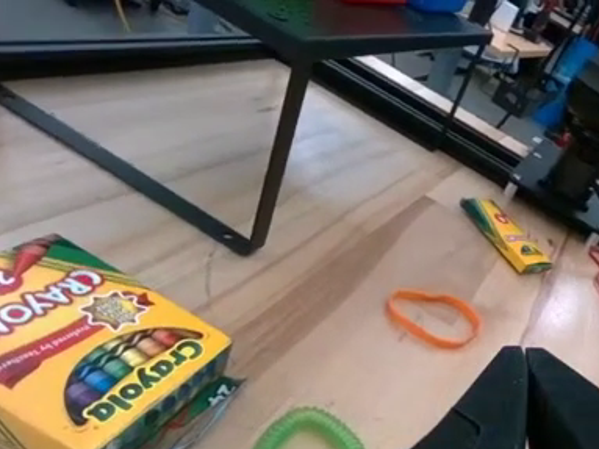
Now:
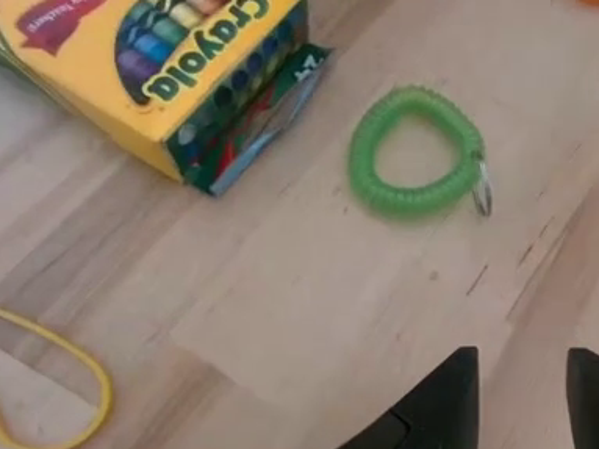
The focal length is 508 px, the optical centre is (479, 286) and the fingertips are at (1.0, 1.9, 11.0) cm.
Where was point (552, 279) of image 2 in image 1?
out of view
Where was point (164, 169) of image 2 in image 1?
out of view
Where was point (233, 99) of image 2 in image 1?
[158, 419]
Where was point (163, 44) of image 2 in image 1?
[109, 378]
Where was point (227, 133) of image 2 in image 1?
out of view
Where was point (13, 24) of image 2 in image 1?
out of view
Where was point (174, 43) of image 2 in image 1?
[119, 377]
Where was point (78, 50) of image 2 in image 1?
[34, 384]
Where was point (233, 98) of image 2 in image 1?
[158, 418]
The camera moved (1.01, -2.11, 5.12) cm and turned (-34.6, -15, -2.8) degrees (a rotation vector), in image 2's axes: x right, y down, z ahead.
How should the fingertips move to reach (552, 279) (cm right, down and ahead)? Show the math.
Same point in image 1: out of view, so can't triangulate
Depth ≈ 19.3 cm
Right of the camera = (x - centre x) * depth / focal length = (552 - 479) * 19.3 / 508 = 2.8 cm
Down from the camera = (y - centre y) * depth / focal length = (279 - 286) * 19.3 / 508 = -0.3 cm
From the fingertips = (right, down, depth) - fingertips = (2.8, -0.3, 19.3) - (1.0, 1.9, 11.0) = (1.8, -2.2, 8.3) cm
If I closed now, would that point be between the fingertips? no
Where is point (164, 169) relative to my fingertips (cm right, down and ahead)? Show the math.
Same point in image 1: out of view, so can't triangulate
Depth ≈ 16.1 cm
Right of the camera = (x - centre x) * depth / focal length = (164 - 479) * 16.1 / 508 = -10.0 cm
Down from the camera = (y - centre y) * depth / focal length = (169 - 286) * 16.1 / 508 = -3.7 cm
From the fingertips = (right, down, depth) - fingertips = (-10.0, -3.7, 16.1) - (1.0, 1.9, 11.0) = (-11.0, -5.6, 5.1) cm
If I closed now, would that point be between the fingertips? no
